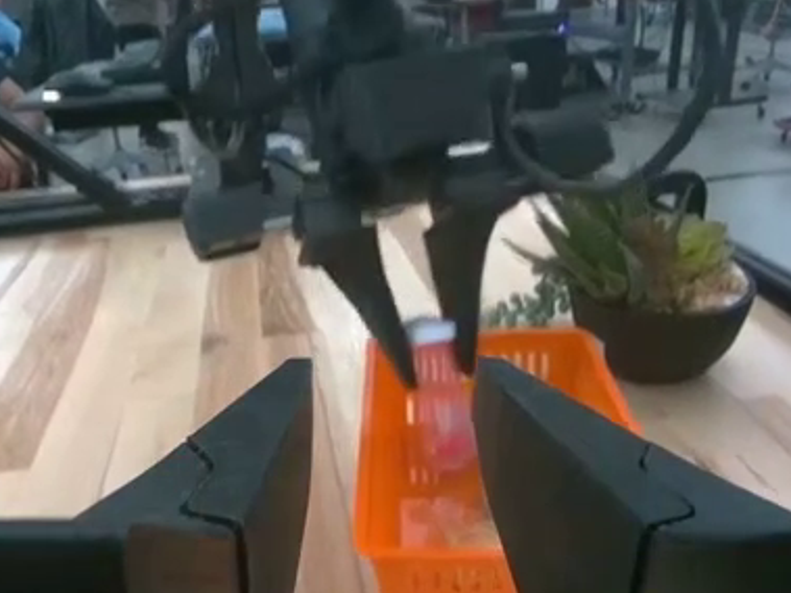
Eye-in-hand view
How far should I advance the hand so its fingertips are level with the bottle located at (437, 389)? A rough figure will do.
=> 0.16 meters.
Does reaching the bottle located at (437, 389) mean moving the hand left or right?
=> Right.
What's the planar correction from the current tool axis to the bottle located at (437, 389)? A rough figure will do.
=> Right by 0.04 meters and down by 0.10 meters.
